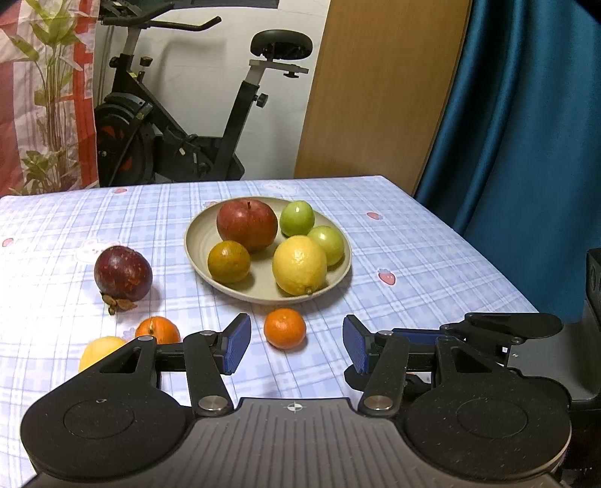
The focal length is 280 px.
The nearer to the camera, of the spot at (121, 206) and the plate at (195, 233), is the plate at (195, 233).
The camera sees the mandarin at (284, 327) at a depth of 9.0 in.
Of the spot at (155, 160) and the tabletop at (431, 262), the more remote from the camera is the spot at (155, 160).
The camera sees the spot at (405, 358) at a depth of 3.2 in.
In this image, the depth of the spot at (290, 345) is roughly 9.1 in.
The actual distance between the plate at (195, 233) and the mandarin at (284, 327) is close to 6.6 in.
